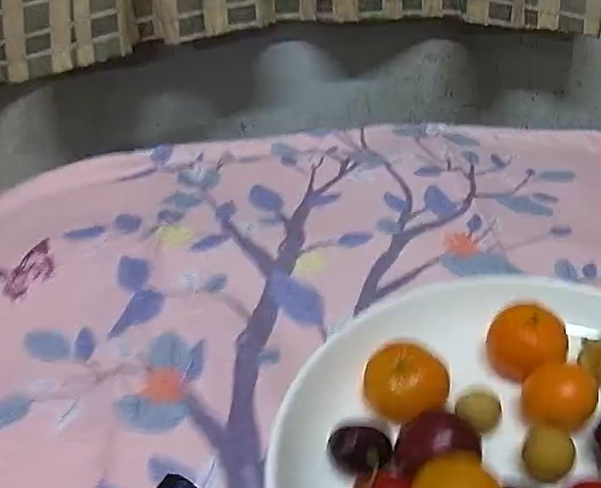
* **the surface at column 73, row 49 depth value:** 741 millimetres
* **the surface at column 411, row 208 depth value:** 419 millimetres
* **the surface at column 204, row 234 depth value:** 413 millimetres
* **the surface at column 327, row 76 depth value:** 951 millimetres
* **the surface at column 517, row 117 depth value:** 985 millimetres
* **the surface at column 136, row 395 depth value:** 286 millimetres
